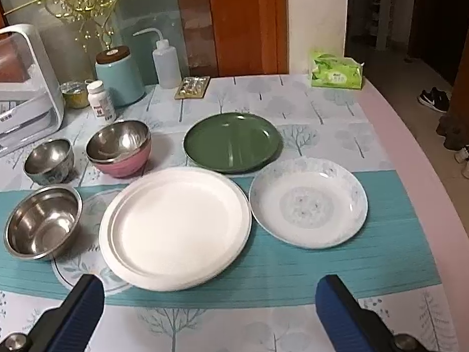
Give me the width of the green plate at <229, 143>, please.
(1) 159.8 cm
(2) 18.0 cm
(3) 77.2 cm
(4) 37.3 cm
2
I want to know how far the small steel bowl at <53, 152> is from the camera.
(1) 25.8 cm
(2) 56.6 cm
2
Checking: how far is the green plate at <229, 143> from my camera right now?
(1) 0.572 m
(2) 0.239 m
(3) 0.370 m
1
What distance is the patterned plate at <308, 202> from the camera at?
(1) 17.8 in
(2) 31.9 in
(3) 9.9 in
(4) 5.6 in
1
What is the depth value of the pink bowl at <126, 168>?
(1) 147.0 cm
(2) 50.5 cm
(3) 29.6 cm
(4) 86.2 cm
2
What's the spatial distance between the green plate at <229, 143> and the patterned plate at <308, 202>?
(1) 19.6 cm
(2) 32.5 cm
1
